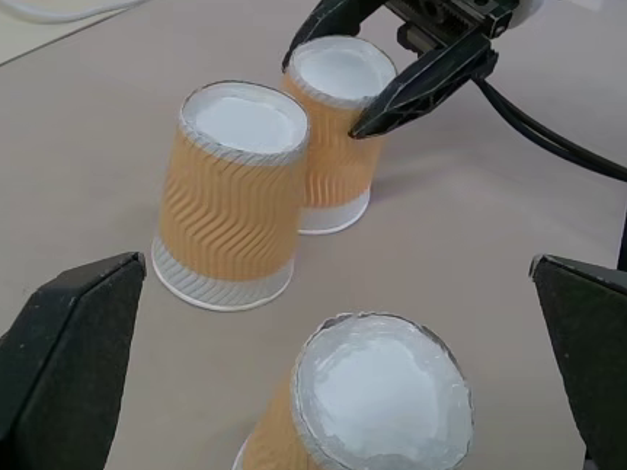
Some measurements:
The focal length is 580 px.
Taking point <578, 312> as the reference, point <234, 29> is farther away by 14.7 inches.
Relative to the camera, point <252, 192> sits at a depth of 8.9 inches.
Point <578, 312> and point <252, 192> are 6.1 inches apart.
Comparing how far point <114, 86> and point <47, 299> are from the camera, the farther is point <114, 86>.
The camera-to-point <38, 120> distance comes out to 13.1 inches.
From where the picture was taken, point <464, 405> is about 6.3 inches away.
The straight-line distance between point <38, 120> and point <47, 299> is 11.8 inches.
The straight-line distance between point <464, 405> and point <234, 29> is 15.2 inches.
